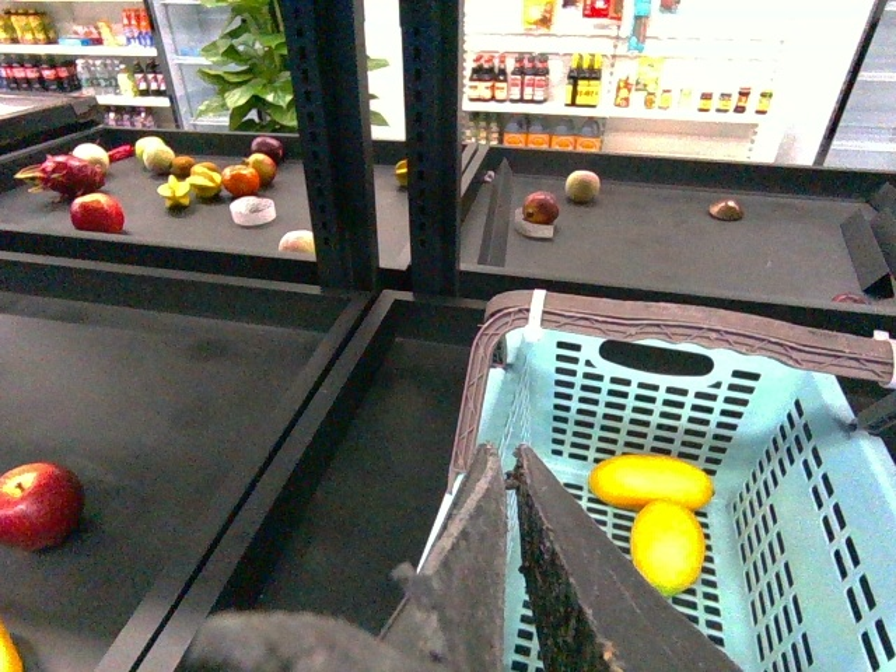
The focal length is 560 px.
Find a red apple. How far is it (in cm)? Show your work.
Position in the image: (38, 504)
Edges: (41, 549), (42, 461)
Apparent size = √((42 - 41)² + (549 - 461)²) = 88 px
True size ≈ 8.4 cm
Depth = focal length × true size / apparent size = 560 × 8.4 / 88 = 53.5 cm
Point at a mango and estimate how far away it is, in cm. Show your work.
Position in the image: (651, 480)
Edges: (587, 482), (711, 482)
Apparent size = 711 - 587 = 124 px
True size ≈ 11.8 cm
Depth = focal length × true size / apparent size = 560 × 11.8 / 124 = 53.3 cm
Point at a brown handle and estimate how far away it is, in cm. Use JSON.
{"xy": [672, 326], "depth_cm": 33.5}
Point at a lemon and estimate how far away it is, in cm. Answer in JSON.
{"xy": [668, 545], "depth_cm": 47.5}
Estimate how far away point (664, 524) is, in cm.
48.7
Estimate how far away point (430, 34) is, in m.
0.665
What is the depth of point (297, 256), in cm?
93.0
